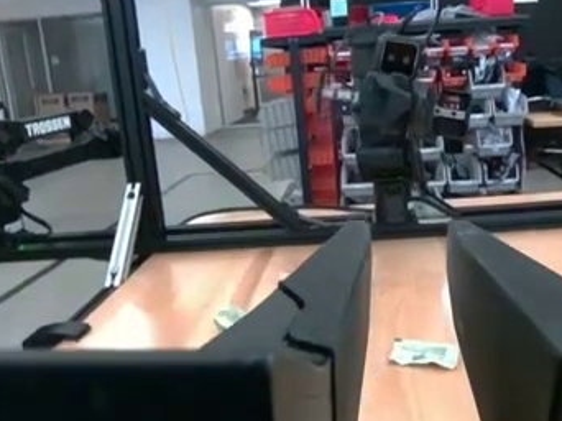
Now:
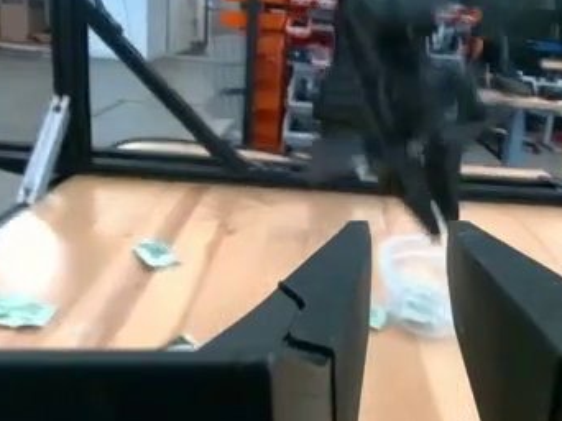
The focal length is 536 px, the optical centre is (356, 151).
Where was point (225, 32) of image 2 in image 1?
[274, 96]
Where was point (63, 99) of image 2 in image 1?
[135, 186]
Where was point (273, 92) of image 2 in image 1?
[327, 148]
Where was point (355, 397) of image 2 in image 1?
on the gripper
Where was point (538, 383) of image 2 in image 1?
on the gripper
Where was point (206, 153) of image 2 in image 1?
[268, 217]
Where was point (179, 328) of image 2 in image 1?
hidden
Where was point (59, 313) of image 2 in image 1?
hidden
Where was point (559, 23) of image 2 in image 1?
out of view
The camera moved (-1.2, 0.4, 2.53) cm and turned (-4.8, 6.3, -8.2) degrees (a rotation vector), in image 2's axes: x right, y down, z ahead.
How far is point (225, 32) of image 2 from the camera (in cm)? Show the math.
Match in image 1: (274, 96)
Lens distortion: small
Without the rotation = (274, 96) rotated by (4.8, -6.3, 8.2) degrees = (223, 33)
Disparity in x = 223 - 225 = -2 px, too small to triangulate
Depth by eye ≈ 249.1 cm
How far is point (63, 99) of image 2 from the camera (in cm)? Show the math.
Match in image 1: (135, 186)
Lens distortion: small
Without the rotation = (135, 186) rotated by (4.8, -6.3, 8.2) degrees = (63, 104)
Disparity in y = 104 - 99 = 5 px, too small to triangulate
Depth by eye ≈ 68.6 cm
